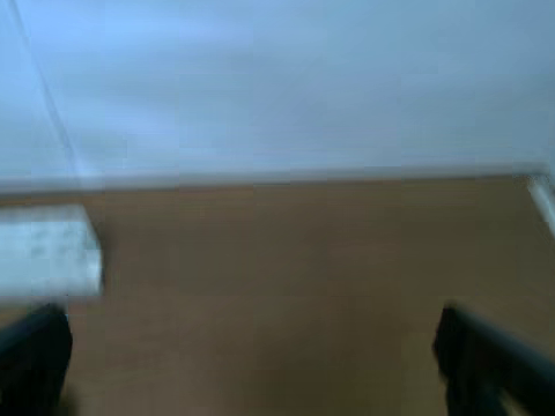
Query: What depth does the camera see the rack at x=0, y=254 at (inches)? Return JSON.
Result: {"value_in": 15.6}
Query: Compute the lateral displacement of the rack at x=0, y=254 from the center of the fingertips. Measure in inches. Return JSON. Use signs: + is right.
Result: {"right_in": -11.1}
